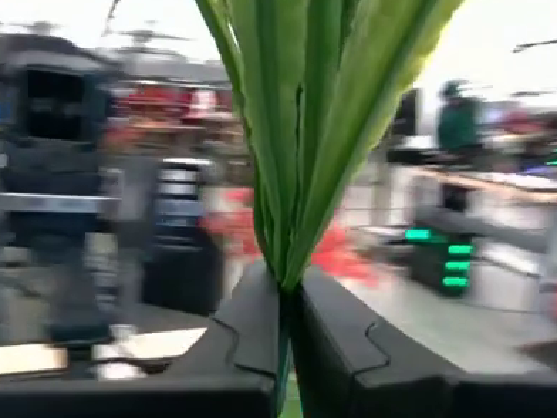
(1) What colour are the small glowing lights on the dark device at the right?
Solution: The glowing lights are green.
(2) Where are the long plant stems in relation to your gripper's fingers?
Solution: The stems are held between the two gripper fingers.
(3) which is deeper pixel (459, 336) or pixel (53, 90)
Solution: pixel (459, 336)
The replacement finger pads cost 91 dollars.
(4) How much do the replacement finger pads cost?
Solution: The replacement finger pads cost 91 dollars.
(5) What's the straight distance from pixel (519, 304) over to the green flower stem seen at (296, 127)? Give it in metres. Round it. Digits only.
Solution: 3.7
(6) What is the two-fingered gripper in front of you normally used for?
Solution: Grasping and holding objects
(7) Of the green flower stem seen at (296, 127) and pixel (519, 304), which one is farther from the camera?
Solution: pixel (519, 304)
